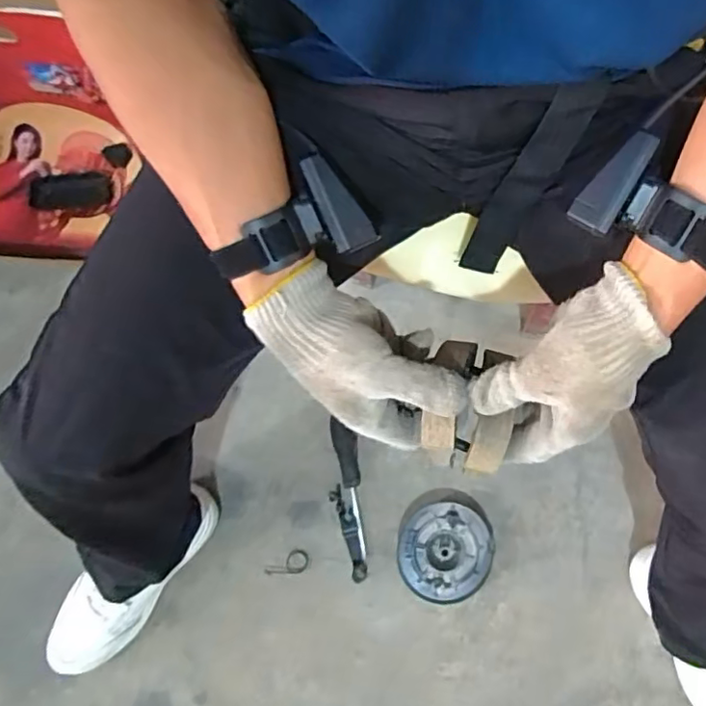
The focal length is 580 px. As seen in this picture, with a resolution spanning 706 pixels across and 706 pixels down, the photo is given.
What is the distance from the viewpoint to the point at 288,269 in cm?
38.7

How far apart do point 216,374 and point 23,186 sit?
2.347 ft

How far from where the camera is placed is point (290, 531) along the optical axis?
0.868 meters

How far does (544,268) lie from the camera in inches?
18.16

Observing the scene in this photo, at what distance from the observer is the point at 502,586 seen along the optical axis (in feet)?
2.663

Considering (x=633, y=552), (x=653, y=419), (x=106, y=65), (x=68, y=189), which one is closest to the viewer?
(x=106, y=65)

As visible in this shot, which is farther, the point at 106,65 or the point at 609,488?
the point at 609,488

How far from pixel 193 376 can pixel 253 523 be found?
465mm

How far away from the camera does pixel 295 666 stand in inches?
33.03

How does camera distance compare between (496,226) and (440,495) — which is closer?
(496,226)

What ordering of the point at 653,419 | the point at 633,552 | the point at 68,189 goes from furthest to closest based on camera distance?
the point at 68,189
the point at 633,552
the point at 653,419

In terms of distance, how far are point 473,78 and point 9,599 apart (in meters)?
0.953

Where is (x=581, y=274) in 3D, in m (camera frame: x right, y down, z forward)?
(0.187, -0.064, 0.441)

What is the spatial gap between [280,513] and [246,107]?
635 mm

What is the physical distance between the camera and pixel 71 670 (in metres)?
0.864

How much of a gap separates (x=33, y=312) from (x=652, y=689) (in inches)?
41.98

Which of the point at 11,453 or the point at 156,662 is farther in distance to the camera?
the point at 156,662

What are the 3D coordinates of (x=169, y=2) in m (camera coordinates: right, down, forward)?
(-0.100, -0.198, 0.329)

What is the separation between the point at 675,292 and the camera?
1.027 ft

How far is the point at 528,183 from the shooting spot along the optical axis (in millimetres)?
388

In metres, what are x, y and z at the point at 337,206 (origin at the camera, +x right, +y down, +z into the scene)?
(-0.008, -0.102, 0.396)

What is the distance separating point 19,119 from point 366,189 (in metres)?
0.810

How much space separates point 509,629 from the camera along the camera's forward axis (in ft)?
2.635
